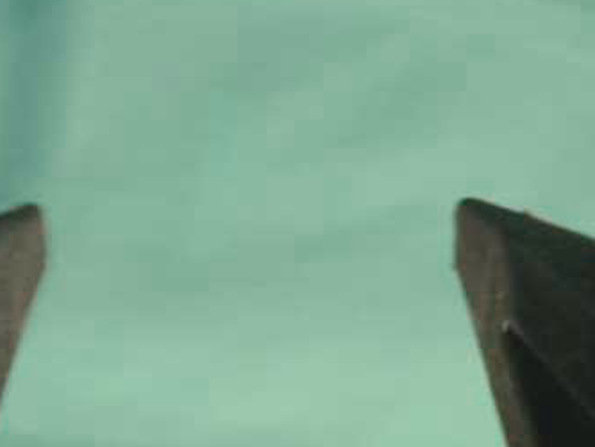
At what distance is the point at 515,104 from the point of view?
37.5 cm

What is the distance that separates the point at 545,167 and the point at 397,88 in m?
0.056

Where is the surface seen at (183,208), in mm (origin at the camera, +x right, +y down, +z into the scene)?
(-39, -5, 392)

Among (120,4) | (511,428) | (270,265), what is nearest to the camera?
(511,428)

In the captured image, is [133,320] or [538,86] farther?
[133,320]

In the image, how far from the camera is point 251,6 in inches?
14.30

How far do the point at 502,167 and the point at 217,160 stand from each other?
9.4cm

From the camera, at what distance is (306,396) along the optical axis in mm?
420

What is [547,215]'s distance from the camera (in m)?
0.391

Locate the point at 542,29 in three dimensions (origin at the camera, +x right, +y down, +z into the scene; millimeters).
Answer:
(77, -61, 365)

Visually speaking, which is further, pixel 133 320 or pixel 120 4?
pixel 133 320

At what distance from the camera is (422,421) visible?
16.66 inches

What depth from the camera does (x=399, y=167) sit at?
38.5cm

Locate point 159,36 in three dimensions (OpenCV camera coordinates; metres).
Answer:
(-0.044, -0.060, 0.368)

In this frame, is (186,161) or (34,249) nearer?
(34,249)

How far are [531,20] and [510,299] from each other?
24.3 centimetres

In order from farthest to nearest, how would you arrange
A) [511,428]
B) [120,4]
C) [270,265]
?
[270,265], [120,4], [511,428]

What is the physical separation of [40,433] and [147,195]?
4.16 inches

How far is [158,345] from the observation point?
41.4cm

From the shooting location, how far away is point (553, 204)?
0.389m

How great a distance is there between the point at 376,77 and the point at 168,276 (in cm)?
10.0

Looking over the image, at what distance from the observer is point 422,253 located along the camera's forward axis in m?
0.397

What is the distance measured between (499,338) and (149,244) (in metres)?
0.266
